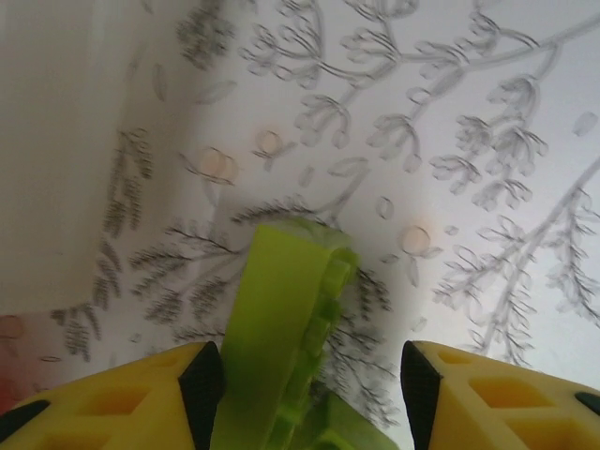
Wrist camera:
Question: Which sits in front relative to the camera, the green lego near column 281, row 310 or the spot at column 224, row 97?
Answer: The green lego near column 281, row 310

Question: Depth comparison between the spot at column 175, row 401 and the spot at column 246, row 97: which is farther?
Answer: The spot at column 246, row 97

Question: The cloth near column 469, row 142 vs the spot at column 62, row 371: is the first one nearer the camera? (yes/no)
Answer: Yes

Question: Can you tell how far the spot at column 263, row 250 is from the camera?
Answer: 9cm

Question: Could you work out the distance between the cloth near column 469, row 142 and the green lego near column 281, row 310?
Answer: 7cm

